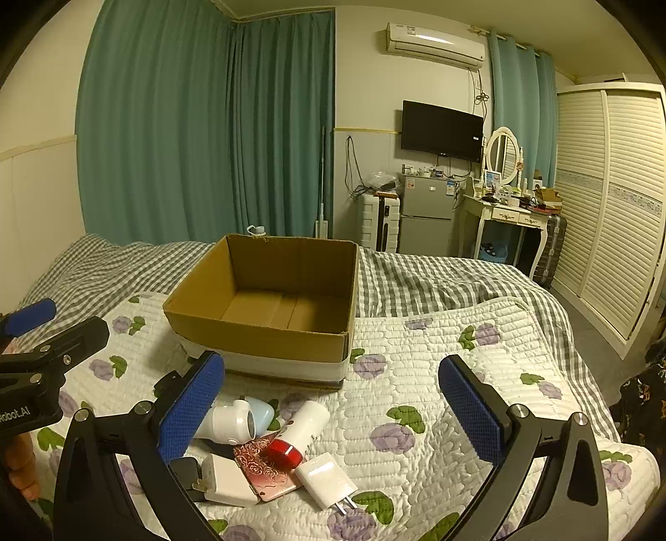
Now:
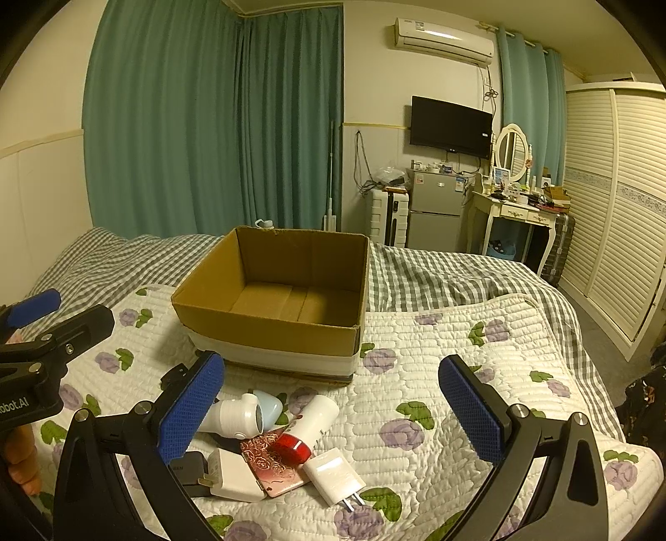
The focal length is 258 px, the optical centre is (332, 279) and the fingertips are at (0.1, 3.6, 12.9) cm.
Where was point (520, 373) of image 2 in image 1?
[511, 376]
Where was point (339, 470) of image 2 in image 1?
[331, 474]
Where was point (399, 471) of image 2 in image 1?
[391, 475]
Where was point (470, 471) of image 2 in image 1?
[461, 474]
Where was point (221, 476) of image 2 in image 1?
[215, 481]
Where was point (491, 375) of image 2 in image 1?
[482, 378]
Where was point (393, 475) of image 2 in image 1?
[384, 478]
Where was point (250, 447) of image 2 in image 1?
[243, 453]
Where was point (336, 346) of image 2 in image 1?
[326, 353]
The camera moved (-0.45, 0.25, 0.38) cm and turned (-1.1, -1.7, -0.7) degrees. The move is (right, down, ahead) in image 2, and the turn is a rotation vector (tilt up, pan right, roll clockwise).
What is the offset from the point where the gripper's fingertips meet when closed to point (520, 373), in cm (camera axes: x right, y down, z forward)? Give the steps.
In image 1: (511, 376)
Lens distortion: too large to triangulate
Depth by eye ≈ 24.0 cm
Right of the camera ≈ 23.3 cm
Down from the camera ≈ 11.7 cm
From the fingertips = (right, down, depth) − fingertips = (23.3, 11.7, 24.0) − (0.1, 3.6, 12.9) = (23.2, 8.1, 11.1) cm
Between the fingers? no
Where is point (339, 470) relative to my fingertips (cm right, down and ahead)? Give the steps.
In image 1: (331, 474)
Lens distortion: too large to triangulate
Depth by eye ≈ 19.6 cm
Right of the camera ≈ 0.6 cm
Down from the camera ≈ 18.2 cm
From the fingertips = (right, down, depth) − fingertips = (0.6, 18.2, 19.6) − (0.1, 3.6, 12.9) = (0.5, 14.6, 6.7) cm
Between the fingers? no
